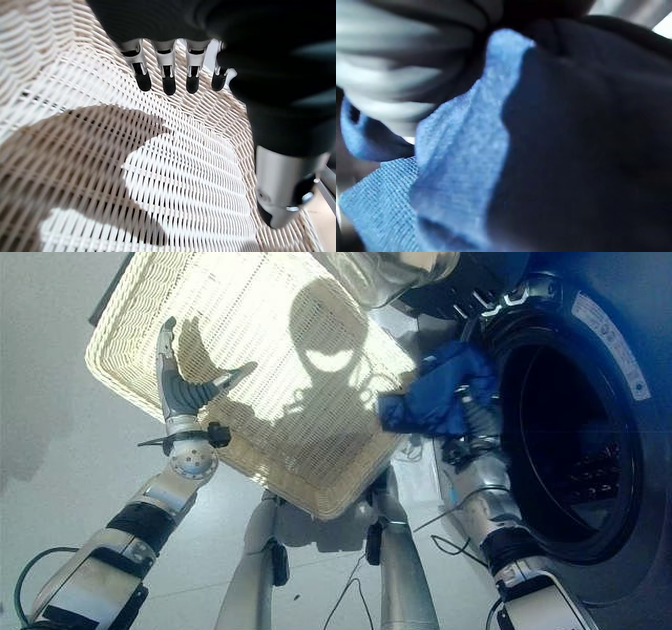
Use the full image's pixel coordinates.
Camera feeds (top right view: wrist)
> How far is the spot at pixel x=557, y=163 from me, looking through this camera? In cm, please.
5.3 cm
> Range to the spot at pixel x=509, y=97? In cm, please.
6.1 cm
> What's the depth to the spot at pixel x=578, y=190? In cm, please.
4.9 cm
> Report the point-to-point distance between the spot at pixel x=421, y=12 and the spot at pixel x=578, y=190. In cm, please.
7.0 cm
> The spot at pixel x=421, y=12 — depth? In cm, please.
5.0 cm
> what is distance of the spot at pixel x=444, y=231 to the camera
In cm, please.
5.1 cm
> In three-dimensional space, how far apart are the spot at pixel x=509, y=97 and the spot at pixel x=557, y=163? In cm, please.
2.8 cm
